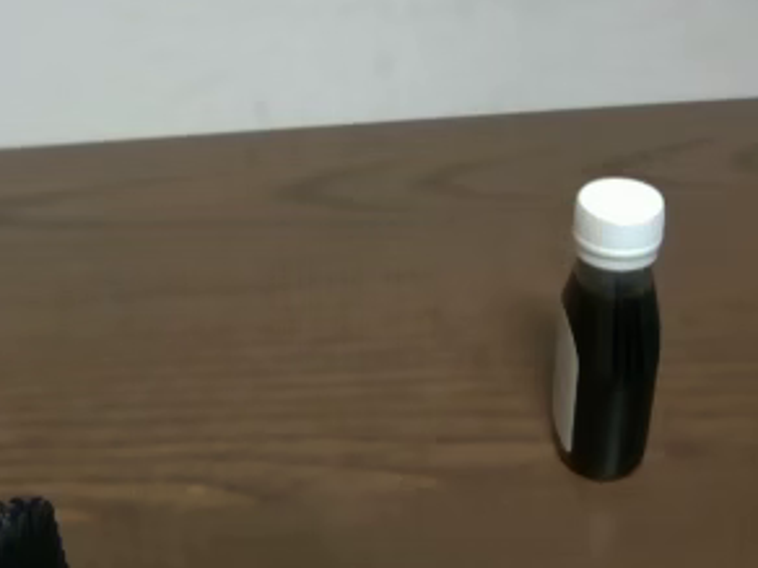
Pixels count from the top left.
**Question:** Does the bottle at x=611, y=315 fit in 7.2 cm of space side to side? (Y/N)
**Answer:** Y

